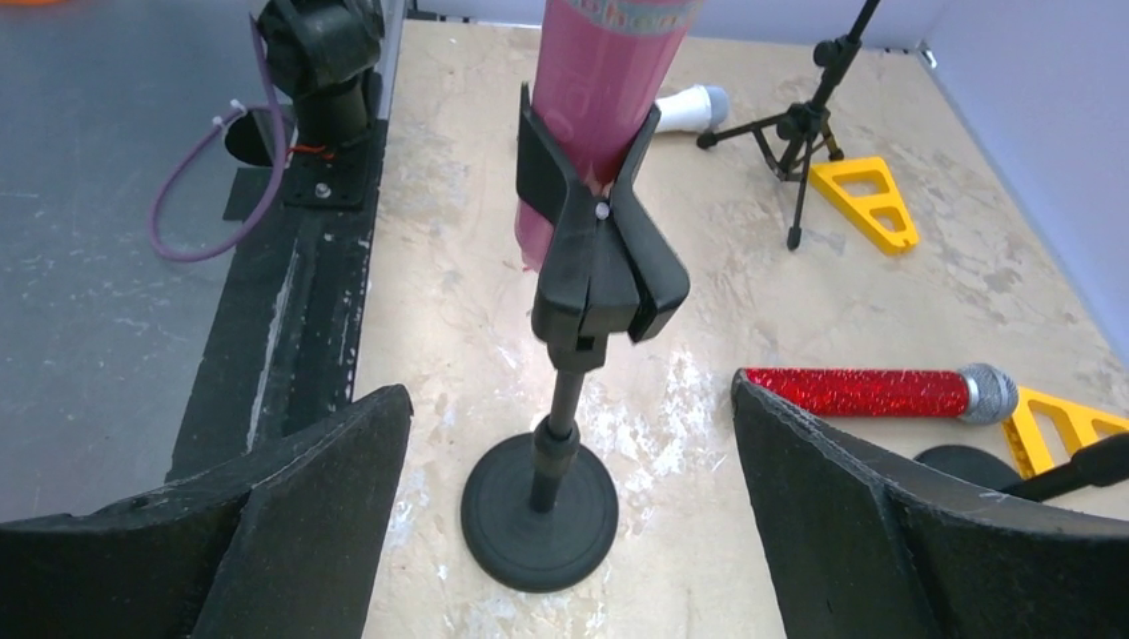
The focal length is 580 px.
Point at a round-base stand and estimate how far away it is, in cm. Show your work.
Position in the image: (538, 551)
Edge pixels: (462, 497), (614, 533)
Apparent size = √((614 − 462)² + (533 − 497)²) = 156 px
Physical size ≈ 10.8 cm
Distance = focal length × physical size / apparent size = 580 × 10.8 / 156 = 40.2 cm
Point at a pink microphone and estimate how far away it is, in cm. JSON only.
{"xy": [609, 39], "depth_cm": 13.0}
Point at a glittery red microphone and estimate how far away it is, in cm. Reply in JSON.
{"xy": [969, 393], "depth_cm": 45.8}
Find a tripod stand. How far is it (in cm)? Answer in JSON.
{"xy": [802, 125], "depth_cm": 54.8}
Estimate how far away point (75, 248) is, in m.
0.469
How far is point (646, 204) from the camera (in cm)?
58.5
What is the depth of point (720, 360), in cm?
49.6
